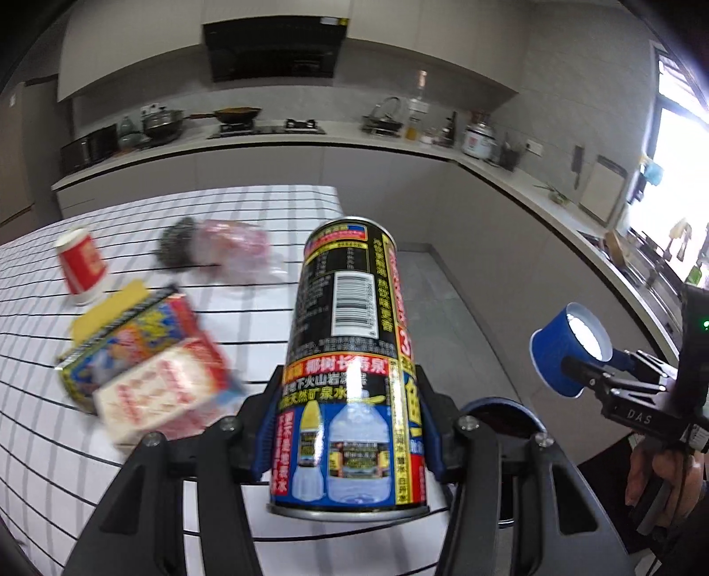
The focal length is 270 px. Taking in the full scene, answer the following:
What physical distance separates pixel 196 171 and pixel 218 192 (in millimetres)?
1222

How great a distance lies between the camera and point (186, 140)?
1276 millimetres

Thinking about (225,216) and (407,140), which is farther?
(407,140)

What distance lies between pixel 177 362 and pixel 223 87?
6.990 ft

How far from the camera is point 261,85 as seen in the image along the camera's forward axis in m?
1.404

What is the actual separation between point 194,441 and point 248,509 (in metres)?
0.097

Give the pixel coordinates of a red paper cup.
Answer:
[82, 266]

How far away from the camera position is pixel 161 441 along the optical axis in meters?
0.061

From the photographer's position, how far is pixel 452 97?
5.336 ft

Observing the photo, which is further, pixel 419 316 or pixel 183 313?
pixel 419 316

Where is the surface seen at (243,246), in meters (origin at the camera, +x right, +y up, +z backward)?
(-0.100, 0.055, -0.245)

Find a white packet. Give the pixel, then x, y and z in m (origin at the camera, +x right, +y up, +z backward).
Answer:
[155, 399], at (-0.123, -0.062, -0.135)

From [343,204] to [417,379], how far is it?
1.704 m

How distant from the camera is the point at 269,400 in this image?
0.282 feet

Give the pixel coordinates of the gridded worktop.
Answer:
[53, 448]

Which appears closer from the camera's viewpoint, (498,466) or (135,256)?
(498,466)

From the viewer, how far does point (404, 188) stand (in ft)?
5.407

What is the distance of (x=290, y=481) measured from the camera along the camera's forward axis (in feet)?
0.206

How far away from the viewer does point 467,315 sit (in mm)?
1575

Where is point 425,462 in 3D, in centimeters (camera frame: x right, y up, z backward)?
(2.5, -5.0, -7.2)

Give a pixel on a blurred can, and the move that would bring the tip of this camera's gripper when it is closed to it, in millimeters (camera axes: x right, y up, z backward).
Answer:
(345, 369), offset (0, 15, 51)
